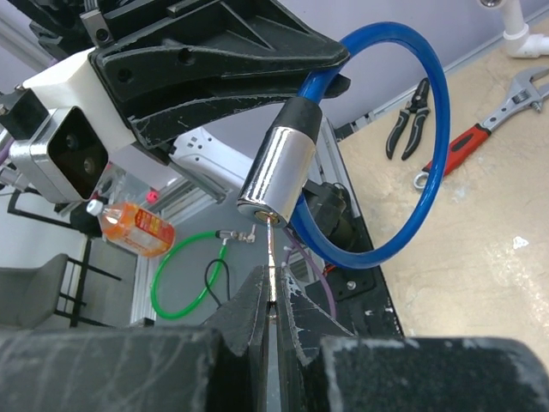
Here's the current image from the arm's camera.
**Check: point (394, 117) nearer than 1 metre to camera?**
Yes.

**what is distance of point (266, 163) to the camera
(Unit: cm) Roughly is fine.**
16 centimetres.

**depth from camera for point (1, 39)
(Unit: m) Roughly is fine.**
0.57 metres.

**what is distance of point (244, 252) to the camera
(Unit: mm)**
743 millimetres.

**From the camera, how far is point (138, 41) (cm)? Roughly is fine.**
19 centimetres.

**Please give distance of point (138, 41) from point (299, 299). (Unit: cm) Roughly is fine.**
16 centimetres.

